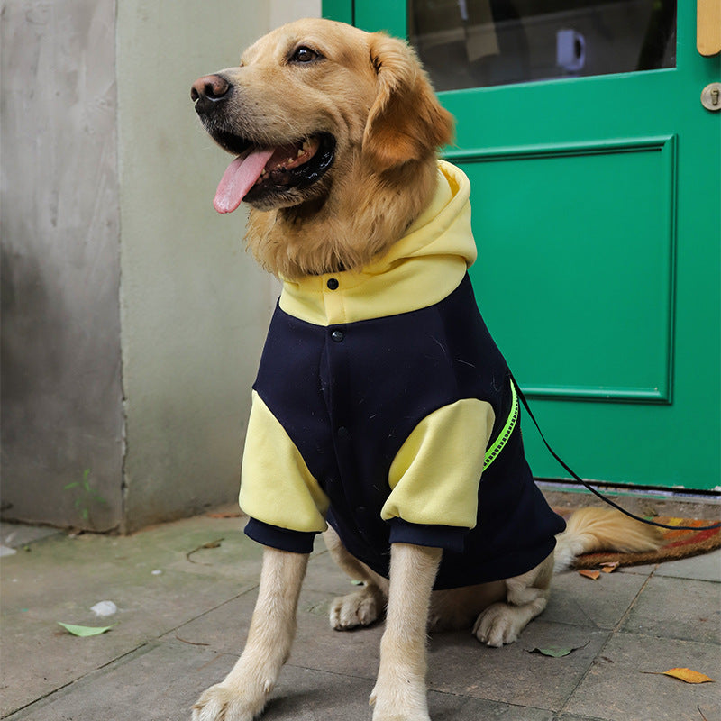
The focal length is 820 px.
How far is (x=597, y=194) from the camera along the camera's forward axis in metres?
3.27

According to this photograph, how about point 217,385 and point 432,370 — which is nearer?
point 432,370

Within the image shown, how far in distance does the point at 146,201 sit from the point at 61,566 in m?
1.42

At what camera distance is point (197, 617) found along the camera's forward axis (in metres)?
2.46

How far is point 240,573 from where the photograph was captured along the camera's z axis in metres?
2.85

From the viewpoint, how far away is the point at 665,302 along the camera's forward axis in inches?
126

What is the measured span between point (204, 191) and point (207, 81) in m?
1.77

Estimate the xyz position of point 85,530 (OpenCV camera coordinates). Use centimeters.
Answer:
(-111, 69, 330)

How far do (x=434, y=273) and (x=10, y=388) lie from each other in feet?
7.59

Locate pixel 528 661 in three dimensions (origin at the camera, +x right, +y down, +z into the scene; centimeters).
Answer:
(43, 77, 209)

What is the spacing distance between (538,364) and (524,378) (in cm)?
8

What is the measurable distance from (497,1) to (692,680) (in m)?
2.80

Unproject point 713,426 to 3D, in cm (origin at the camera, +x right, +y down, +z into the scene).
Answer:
(137, 26, 316)

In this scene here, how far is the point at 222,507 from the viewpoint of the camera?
365cm

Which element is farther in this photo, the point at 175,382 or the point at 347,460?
the point at 175,382

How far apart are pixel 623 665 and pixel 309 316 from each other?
46.0 inches

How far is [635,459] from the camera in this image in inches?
129

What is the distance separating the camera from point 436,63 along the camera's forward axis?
3.62m

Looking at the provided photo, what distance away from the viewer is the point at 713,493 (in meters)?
3.18

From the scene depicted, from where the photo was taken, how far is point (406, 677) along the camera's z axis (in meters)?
1.77

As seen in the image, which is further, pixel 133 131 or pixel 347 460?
pixel 133 131
